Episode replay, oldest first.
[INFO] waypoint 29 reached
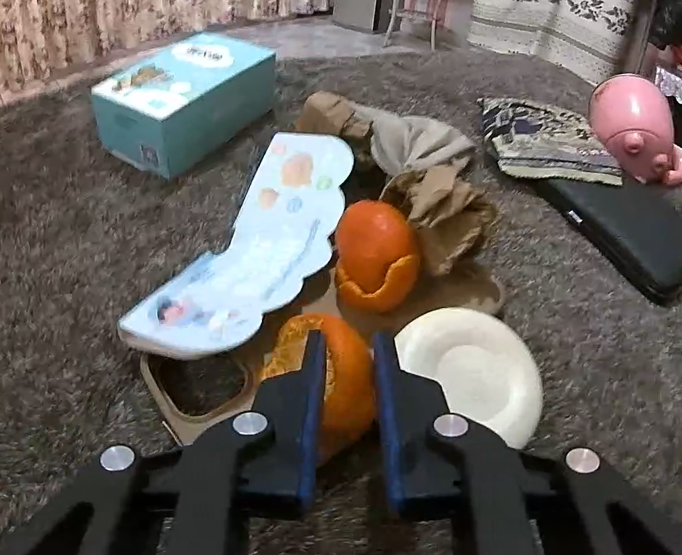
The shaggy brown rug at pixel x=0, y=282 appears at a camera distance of 16.5 centimetres.
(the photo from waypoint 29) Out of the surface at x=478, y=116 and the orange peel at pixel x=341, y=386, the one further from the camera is the surface at x=478, y=116.
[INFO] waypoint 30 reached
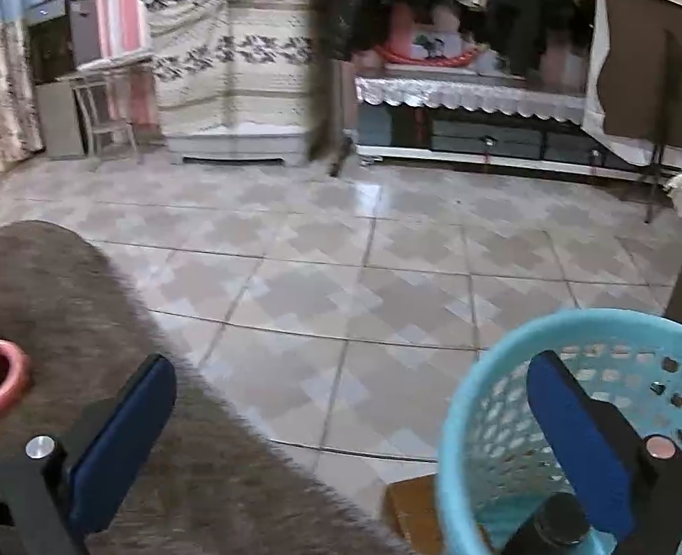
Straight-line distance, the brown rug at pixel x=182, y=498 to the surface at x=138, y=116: 248.4 centimetres.
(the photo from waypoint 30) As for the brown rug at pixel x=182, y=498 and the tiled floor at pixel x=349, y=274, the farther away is the tiled floor.
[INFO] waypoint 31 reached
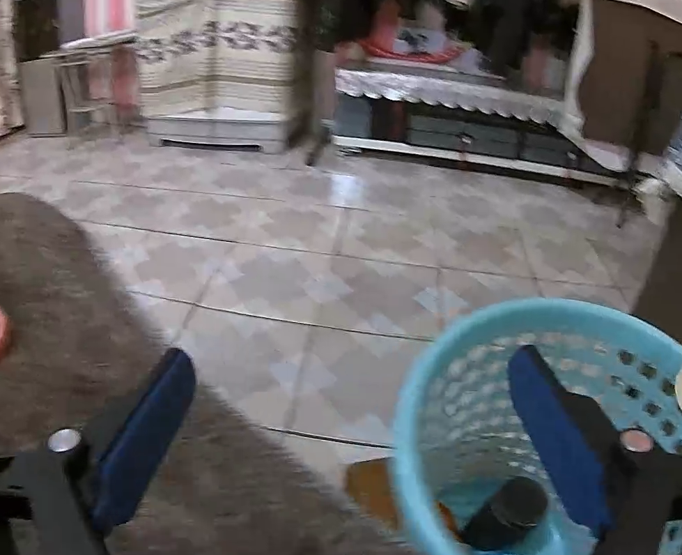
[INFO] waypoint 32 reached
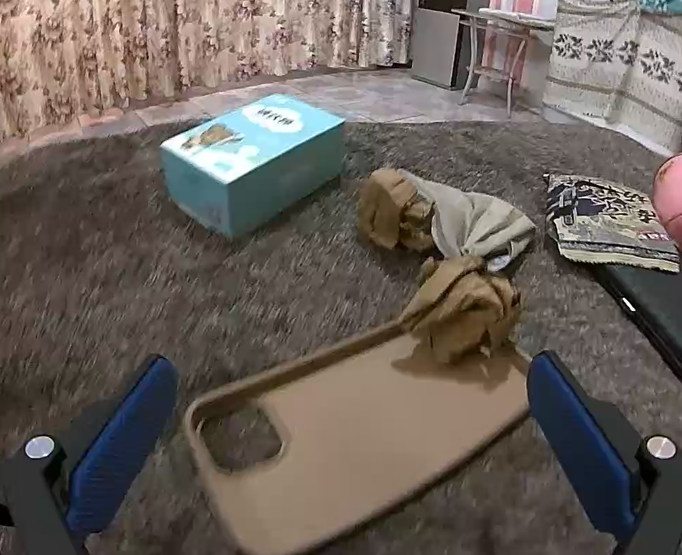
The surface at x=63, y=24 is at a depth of 142.5 centimetres.
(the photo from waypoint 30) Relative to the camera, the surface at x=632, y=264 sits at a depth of 119.2 centimetres.
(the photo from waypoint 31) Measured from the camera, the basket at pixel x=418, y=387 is 22.6 centimetres away.
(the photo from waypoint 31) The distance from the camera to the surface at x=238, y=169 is 172.3 centimetres.
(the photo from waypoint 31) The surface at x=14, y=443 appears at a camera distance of 16.2 centimetres.
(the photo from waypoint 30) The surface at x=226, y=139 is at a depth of 183.1 centimetres.
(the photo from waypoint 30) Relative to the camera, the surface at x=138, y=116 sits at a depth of 215.9 centimetres.
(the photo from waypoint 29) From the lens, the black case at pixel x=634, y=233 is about 21.1 centimetres away.
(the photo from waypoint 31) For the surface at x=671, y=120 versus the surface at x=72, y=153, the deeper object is the surface at x=72, y=153.
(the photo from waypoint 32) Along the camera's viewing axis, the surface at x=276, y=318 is 21.1 centimetres out.
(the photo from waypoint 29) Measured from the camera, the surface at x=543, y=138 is 26.6 centimetres away.
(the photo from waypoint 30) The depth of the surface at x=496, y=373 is 23.8 centimetres.
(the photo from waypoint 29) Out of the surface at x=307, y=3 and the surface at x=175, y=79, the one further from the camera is the surface at x=307, y=3.
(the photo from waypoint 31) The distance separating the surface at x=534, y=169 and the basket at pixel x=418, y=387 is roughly 184.5 centimetres.
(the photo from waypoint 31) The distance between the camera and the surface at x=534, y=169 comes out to 177.8 centimetres.
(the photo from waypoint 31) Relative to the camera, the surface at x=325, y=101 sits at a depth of 194.7 centimetres.
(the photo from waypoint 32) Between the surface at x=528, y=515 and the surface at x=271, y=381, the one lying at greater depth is the surface at x=271, y=381.
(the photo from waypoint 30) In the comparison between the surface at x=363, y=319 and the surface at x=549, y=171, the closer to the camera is the surface at x=363, y=319.
